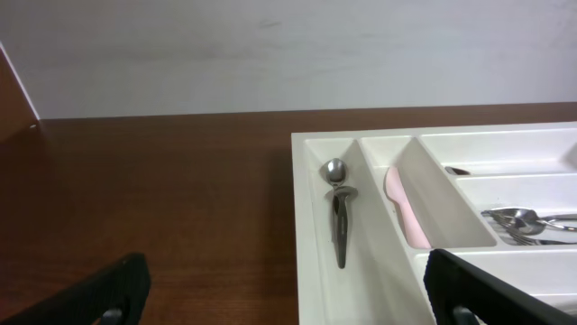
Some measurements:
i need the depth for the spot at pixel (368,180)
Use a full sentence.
Relative to the camera, the spot at pixel (368,180) sits at a depth of 34.9 cm.
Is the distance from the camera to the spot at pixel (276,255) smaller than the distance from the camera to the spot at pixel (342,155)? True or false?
True.
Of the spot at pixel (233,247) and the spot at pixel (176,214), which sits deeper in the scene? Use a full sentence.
Checking the spot at pixel (233,247) against the spot at pixel (176,214), the farther from the camera turns out to be the spot at pixel (176,214).
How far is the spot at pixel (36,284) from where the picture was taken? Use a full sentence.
The distance from the camera to the spot at pixel (36,284) comes out to 28.9 cm.
